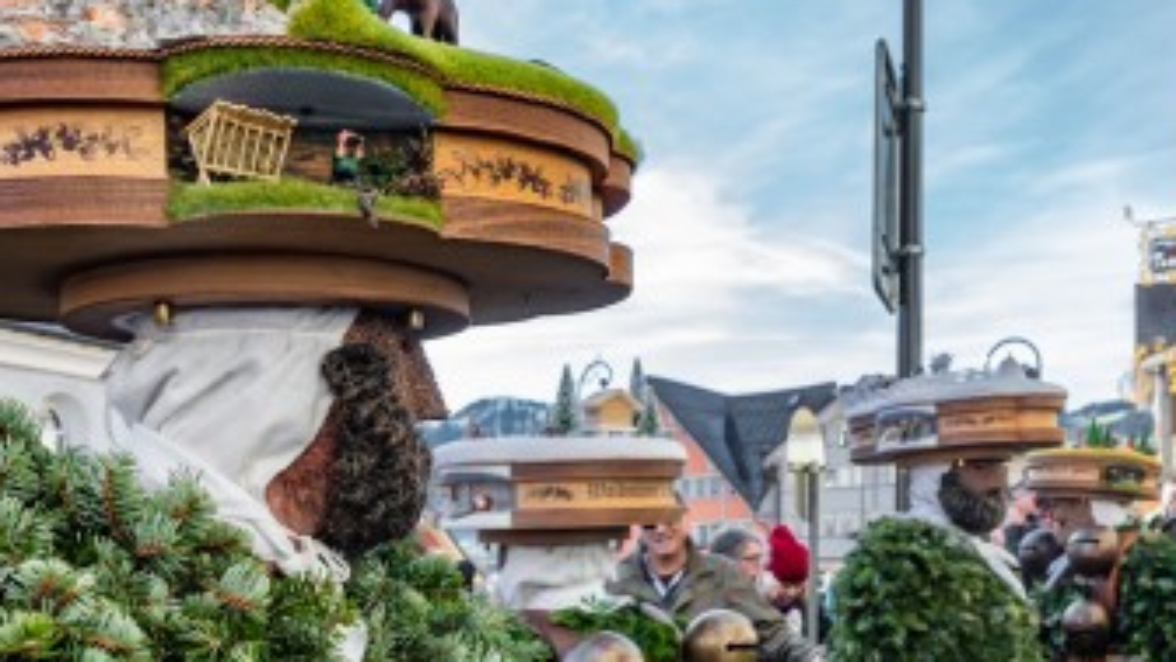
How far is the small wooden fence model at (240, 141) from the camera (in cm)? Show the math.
Endpoints: (184, 133), (294, 133)
Physical span ≈ 12.2 cm
Span in the image = 294 - 184 = 110 px
Focal length ≈ 1340 px
Depth = focal length × physical span / span in the image = 1340 × 12.2 / 110 = 148.6 cm
